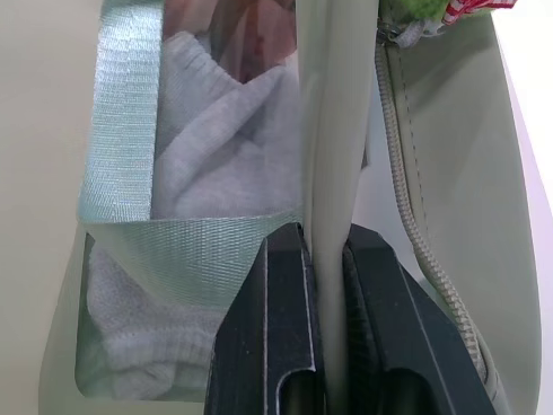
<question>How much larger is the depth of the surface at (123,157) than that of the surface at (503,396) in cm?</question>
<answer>~3.3 cm</answer>
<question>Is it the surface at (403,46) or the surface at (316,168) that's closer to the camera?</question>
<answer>the surface at (316,168)</answer>
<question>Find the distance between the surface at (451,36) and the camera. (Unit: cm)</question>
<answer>~12.7 cm</answer>
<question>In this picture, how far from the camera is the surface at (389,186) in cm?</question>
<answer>~12.1 cm</answer>
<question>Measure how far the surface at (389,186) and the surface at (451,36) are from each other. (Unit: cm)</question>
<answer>~4.7 cm</answer>
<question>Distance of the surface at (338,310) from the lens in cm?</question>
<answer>~7.0 cm</answer>
